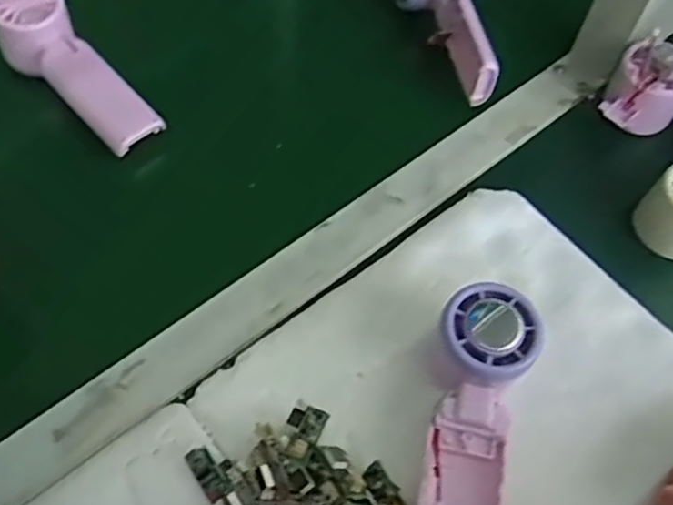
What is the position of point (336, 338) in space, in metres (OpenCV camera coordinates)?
(0.000, 0.054, 0.425)

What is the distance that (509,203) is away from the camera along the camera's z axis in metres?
0.48

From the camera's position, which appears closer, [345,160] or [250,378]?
[250,378]

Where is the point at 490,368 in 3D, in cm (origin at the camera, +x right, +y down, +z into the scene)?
(8.2, 6.2, 36.5)

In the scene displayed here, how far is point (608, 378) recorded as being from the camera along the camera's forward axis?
430 mm

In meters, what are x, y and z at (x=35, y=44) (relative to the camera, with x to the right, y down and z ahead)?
(-0.226, -0.156, 0.509)

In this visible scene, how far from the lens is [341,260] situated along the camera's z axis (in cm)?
47.2

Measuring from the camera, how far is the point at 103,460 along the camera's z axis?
37.8 cm

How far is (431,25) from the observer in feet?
1.97

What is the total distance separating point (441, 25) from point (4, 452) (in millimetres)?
456

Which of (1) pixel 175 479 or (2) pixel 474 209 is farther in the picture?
(2) pixel 474 209

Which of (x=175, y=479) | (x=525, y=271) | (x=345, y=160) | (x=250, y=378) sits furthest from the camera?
(x=345, y=160)

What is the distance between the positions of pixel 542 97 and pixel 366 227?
190 mm

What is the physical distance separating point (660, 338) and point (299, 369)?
0.23 meters

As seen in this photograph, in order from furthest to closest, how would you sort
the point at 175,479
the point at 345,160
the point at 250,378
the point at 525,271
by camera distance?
the point at 345,160 → the point at 525,271 → the point at 250,378 → the point at 175,479

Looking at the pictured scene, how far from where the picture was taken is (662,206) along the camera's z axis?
476 mm

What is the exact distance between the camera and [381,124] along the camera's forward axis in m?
0.62

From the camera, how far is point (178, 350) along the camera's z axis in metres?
0.42

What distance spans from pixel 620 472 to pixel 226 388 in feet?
0.78

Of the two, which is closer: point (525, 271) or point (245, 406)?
point (245, 406)

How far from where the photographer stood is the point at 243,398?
0.40m

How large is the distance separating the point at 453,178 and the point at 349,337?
6.24 inches

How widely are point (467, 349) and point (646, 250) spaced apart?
199mm
